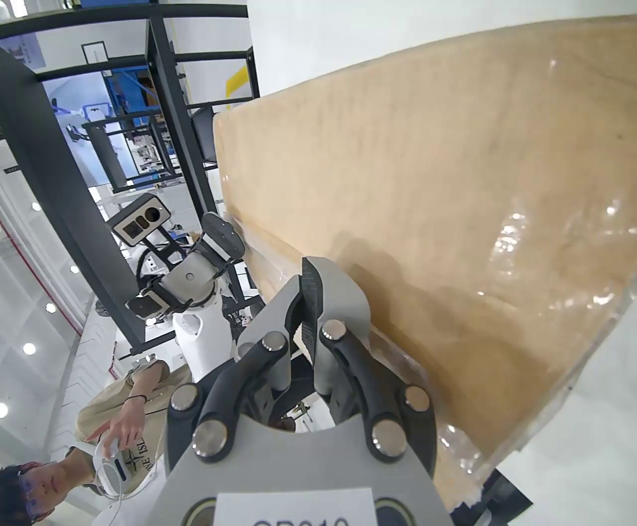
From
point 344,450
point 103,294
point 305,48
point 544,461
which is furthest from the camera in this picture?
point 103,294

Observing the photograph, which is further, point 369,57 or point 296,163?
point 369,57

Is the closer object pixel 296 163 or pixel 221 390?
pixel 221 390

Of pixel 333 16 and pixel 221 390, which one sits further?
pixel 333 16

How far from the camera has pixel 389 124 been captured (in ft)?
0.251

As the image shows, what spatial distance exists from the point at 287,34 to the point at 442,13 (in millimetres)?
267

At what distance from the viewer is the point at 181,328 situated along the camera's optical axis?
0.424m

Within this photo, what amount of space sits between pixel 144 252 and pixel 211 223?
110 mm

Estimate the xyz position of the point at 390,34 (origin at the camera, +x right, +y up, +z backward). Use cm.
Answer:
(7.3, 21.5, -21.2)

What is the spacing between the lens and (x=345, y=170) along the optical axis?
9.1cm

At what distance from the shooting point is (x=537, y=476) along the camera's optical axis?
24.0cm

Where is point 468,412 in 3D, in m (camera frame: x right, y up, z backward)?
(0.051, -0.050, -0.077)

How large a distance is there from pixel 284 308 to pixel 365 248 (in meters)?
0.041

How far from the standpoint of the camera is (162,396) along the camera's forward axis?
77.4 centimetres

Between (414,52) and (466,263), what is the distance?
0.063 metres

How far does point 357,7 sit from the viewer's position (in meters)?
0.227

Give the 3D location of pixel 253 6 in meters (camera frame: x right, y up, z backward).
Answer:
(-0.106, 0.450, -0.386)

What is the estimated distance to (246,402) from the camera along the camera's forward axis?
0.066 metres

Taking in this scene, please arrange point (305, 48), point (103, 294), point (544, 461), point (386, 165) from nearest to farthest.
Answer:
point (386, 165) → point (544, 461) → point (305, 48) → point (103, 294)

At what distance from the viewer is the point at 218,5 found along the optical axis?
1.418 feet

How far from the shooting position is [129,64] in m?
0.605

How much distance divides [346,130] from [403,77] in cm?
2.4

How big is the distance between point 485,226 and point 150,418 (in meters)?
1.001
